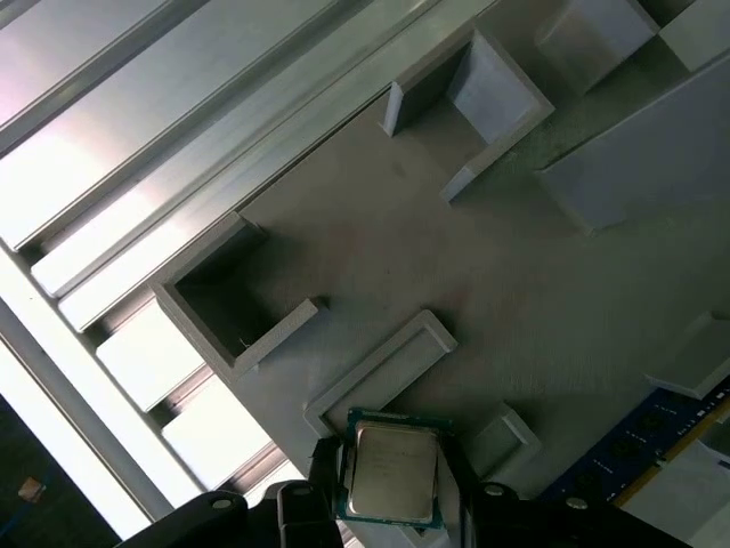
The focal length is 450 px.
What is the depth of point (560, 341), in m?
0.17
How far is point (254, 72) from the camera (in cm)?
17.4
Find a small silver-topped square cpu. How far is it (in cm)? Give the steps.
Position in the image: (394, 476)
Edge pixels: (389, 520), (399, 425)
Size in the image = sqrt((399 - 389)^2 + (520 - 425)^2) = 96 px
True size: about 3.2 cm
Depth = focal length * true size / size in the image = 450 * 3.2 / 96 = 15.0 cm
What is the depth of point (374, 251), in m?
0.17
